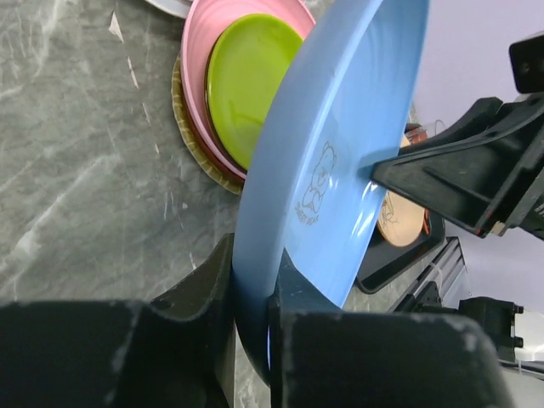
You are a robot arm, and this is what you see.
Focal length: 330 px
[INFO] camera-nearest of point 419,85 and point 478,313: Point 478,313.
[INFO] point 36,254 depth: 22 cm.
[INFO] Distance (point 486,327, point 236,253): 51 cm.
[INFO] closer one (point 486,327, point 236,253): Point 236,253.
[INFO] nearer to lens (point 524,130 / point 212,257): Point 212,257.
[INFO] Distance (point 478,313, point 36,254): 55 cm.
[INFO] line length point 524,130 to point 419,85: 58 cm.
